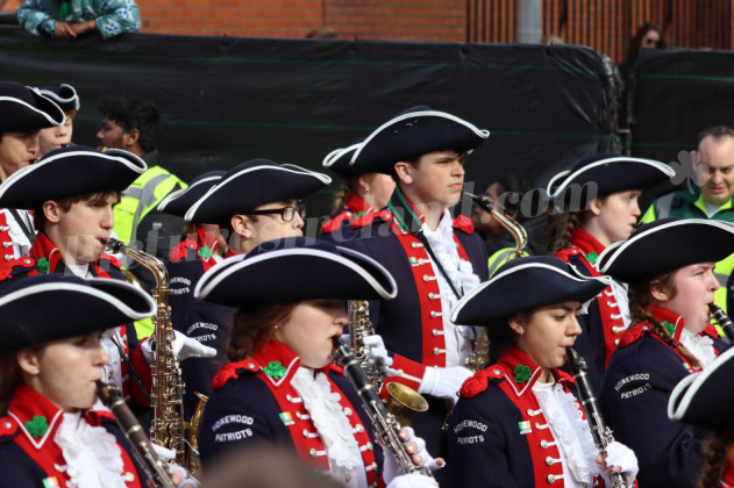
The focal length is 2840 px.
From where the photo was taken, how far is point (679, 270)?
1133 centimetres

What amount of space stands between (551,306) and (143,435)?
107 inches

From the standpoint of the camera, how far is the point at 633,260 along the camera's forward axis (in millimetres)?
11340

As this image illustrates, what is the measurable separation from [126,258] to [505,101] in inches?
179

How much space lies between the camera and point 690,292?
36.7 feet

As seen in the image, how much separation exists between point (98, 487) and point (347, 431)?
159 cm

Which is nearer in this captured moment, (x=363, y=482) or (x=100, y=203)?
(x=363, y=482)

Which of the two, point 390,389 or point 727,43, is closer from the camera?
point 390,389

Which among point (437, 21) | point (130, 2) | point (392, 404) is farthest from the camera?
point (437, 21)

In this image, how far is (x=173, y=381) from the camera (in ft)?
40.1

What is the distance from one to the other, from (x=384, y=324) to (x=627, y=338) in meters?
2.24

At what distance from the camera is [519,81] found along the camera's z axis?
20.1m

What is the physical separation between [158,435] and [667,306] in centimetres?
246

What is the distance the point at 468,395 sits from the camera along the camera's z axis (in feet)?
34.1

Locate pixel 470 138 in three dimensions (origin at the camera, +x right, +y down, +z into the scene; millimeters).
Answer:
(485, -494, 13322)

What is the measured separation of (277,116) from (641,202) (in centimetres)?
279

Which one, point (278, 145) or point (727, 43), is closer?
point (278, 145)

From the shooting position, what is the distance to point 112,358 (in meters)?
11.6

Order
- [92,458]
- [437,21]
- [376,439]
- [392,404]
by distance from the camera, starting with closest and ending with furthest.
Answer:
[92,458] < [376,439] < [392,404] < [437,21]

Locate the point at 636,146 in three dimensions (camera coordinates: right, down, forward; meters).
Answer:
(1.96, -0.70, 20.61)

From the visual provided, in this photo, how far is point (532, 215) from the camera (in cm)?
2031

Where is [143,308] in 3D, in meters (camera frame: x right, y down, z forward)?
(-0.69, 0.20, 8.75)

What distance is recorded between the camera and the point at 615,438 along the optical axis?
1084cm
